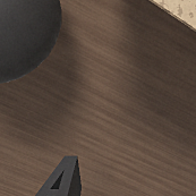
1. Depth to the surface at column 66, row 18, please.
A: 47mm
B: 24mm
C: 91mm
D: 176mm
D
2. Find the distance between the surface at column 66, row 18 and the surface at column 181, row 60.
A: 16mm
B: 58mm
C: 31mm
B
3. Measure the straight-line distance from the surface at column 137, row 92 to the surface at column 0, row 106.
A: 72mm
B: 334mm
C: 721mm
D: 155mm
A
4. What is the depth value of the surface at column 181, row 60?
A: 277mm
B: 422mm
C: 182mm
C
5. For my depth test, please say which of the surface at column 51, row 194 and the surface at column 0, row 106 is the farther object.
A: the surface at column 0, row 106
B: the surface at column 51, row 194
A
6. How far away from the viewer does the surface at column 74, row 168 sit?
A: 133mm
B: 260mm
A
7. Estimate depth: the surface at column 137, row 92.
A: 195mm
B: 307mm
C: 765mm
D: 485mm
A
